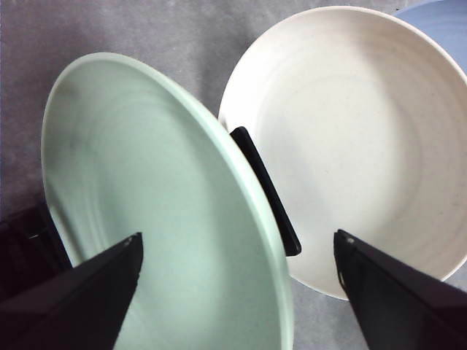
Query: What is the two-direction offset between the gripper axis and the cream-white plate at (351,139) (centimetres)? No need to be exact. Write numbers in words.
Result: eight centimetres right, one centimetre up
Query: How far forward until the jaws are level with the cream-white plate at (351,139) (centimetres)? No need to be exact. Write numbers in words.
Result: eleven centimetres
